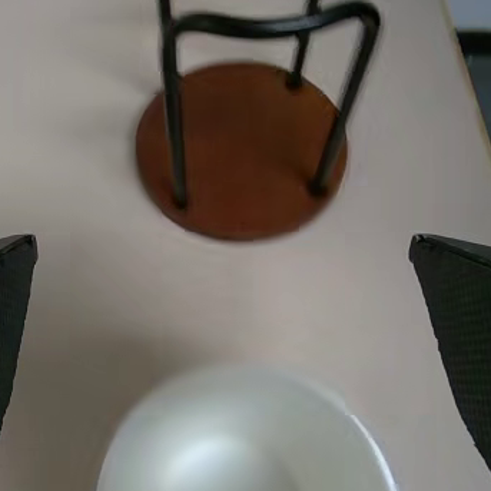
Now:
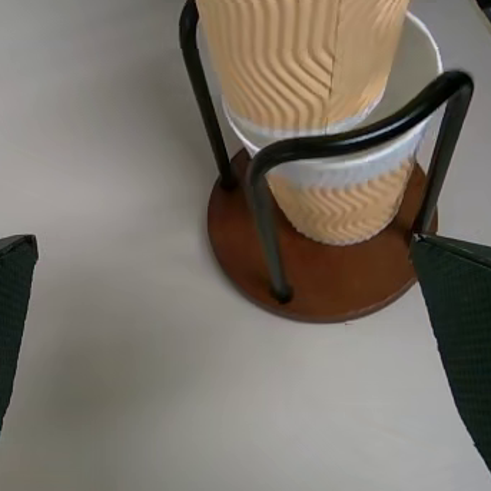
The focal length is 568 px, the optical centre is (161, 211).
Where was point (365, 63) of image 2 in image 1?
moved
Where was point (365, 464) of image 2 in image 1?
[238, 365]
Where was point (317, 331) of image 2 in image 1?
[225, 244]
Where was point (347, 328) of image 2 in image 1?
[253, 247]
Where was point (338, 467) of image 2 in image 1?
[213, 363]
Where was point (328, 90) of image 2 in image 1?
moved
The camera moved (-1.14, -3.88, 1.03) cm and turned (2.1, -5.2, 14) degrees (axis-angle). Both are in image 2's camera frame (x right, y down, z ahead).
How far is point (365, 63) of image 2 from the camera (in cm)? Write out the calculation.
Match in image 1: it moved, so can't triangulate
Depth: about 15.4 cm
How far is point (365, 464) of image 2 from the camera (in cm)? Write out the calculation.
Match in image 1: (238, 365)
Lens distortion: small
With the camera's turn undone = (238, 365) rotated by (-2.1, 5.2, -14) degrees = (331, 360)
Parallax in y = 360 - 464 = -104 px
Pixels from centre = 360 - 211 = 149 px
Depth = (focal length * move down - pixels from centre * move ahead) / parallax = (568 * (-3.88) - 149 * 1.03) / (-104) = (-2203.84 - 153.47) / (-104) = -2357.31 / (-104) = 22.7 cm
